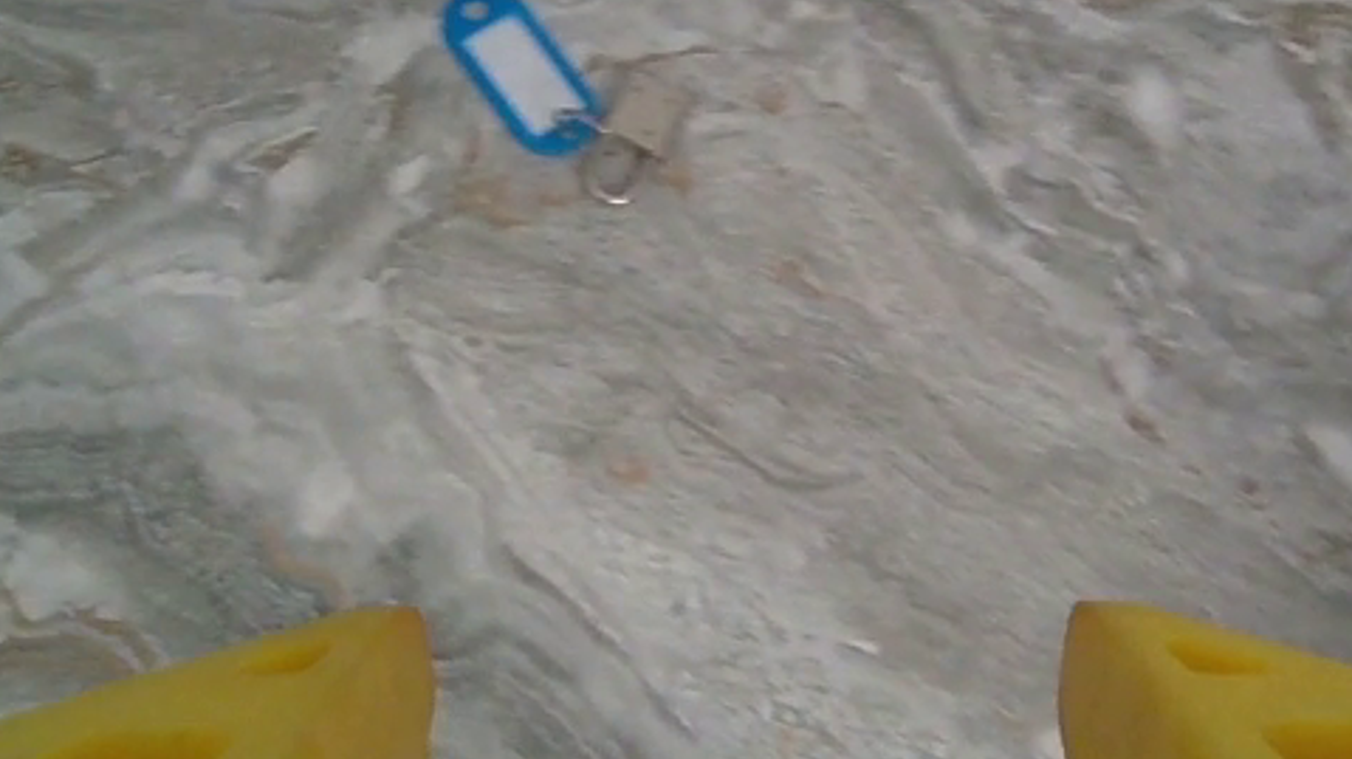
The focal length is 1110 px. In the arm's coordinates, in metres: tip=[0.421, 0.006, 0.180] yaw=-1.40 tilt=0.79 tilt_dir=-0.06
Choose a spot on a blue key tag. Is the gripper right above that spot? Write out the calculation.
Blue key tag: at (517, 69)
Where the gripper would land: (576, 638)
Error right in the image ≈ -0.022 m
Error up in the image ≈ 0.133 m
Image right, in the arm's axes = (cos(yaw), sin(yaw)) = (cos(-1.40), sin(-1.40)) = (0.170, -0.985)
Image up, in the arm's axes = (-sin(yaw), cos(yaw)) = (0.985, 0.170)
Move = error right · image right + error up · image up = -0.022 · (0.170, -0.985) + 0.133 · (0.985, 0.170) = (0.127, 0.044) m
New position = tip + move = (0.421, 0.006) + (0.127, 0.044) = (0.548, 0.050) m
Distance to move = √(0.127² + 0.044²) = 0.134 m
Lined up (within 0.02 m)? 0.134 ≥ 0.02, so no
